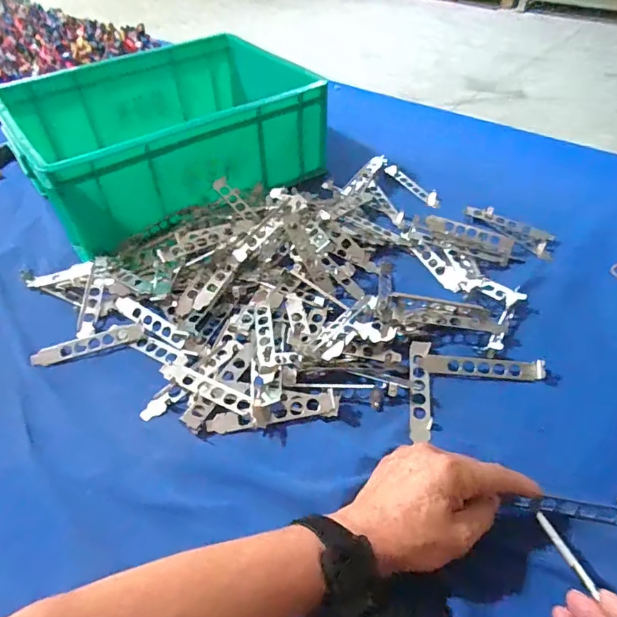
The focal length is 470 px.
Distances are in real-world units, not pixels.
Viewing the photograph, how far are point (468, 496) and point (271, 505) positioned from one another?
165mm

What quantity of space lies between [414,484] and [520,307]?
0.972ft

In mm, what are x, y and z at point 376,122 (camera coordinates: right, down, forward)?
(129, -355, 904)

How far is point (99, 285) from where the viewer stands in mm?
584

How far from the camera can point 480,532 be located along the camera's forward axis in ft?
1.107

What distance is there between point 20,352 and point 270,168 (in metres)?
0.414

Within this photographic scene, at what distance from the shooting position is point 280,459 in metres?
0.430

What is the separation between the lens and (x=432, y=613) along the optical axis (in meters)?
0.329

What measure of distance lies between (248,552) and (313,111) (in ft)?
1.965

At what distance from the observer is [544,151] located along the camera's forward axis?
2.824ft

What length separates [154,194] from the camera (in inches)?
24.45

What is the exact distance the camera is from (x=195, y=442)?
0.443m

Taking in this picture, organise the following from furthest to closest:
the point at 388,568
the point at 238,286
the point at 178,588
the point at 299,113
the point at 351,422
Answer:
the point at 299,113
the point at 238,286
the point at 351,422
the point at 388,568
the point at 178,588

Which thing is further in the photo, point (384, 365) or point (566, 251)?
point (566, 251)

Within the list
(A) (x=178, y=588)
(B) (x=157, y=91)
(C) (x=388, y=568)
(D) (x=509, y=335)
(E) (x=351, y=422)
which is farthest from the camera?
(B) (x=157, y=91)

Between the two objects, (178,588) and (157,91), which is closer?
(178,588)

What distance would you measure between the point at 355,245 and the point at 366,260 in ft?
0.084

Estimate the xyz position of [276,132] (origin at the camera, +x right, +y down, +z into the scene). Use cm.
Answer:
(-4.5, -25.3, 68.0)

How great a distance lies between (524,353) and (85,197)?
0.529 meters

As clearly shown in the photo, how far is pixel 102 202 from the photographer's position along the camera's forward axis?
0.584 metres

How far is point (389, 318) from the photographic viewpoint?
51.0cm

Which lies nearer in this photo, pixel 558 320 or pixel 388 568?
pixel 388 568

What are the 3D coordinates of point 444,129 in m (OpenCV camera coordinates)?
(0.263, -0.345, 0.917)
